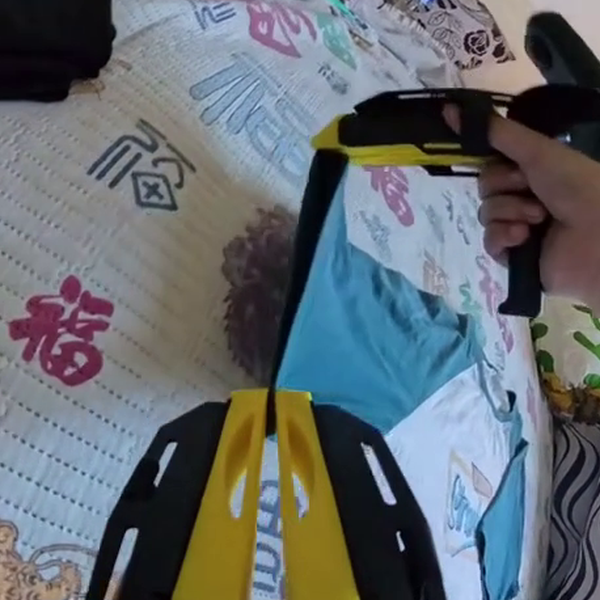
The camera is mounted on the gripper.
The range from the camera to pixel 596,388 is 84 centimetres.
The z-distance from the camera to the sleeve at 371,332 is 30 centimetres.
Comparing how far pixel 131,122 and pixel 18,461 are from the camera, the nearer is pixel 18,461.
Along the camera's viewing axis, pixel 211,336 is 20 centimetres out.
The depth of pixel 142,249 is 18 centimetres.
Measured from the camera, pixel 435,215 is 55 centimetres away.
